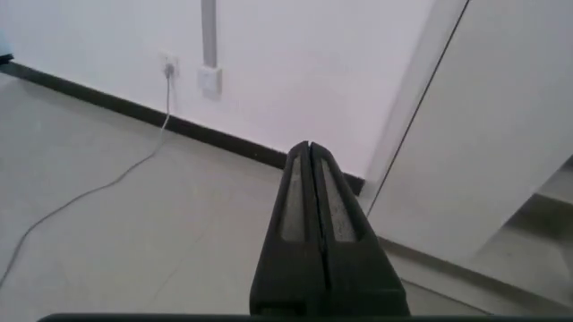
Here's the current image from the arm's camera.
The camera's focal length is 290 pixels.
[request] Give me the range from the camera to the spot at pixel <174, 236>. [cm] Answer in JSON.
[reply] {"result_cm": 72.7}
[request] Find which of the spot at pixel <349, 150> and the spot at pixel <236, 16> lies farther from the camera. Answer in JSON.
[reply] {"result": "spot at pixel <349, 150>"}
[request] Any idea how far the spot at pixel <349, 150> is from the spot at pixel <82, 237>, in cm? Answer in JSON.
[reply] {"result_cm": 72.1}
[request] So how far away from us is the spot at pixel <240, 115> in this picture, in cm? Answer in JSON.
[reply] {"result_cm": 88.0}
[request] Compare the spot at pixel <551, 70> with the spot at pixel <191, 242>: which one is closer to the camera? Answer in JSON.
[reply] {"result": "spot at pixel <551, 70>"}
